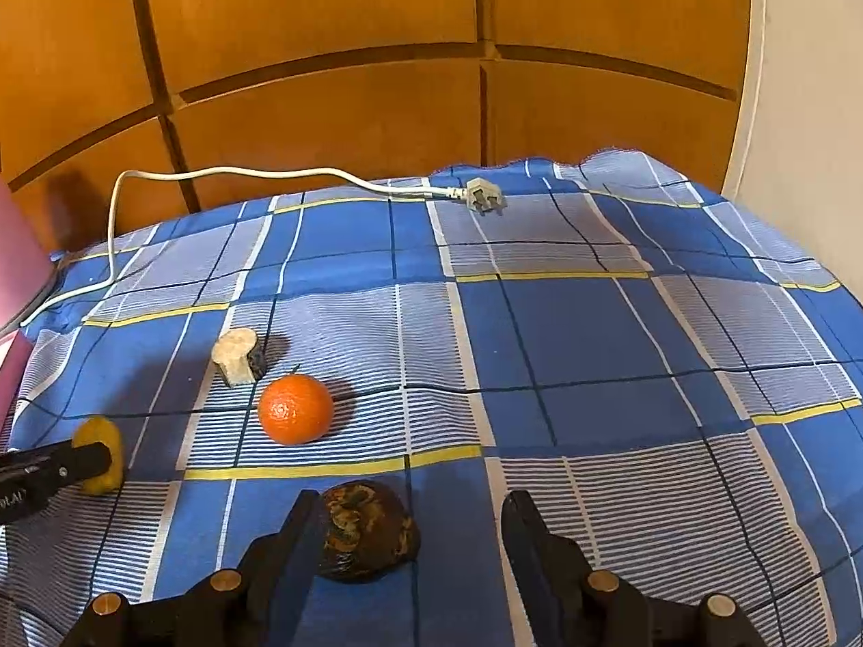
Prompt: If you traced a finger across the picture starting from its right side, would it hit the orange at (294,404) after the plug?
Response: Yes.

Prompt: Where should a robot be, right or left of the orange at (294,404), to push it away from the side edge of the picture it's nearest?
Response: Left.

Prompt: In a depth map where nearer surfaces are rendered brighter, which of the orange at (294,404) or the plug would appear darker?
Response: The plug.

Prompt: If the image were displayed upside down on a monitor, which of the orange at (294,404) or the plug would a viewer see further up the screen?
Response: The orange.

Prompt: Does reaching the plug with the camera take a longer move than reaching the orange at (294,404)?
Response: Yes.

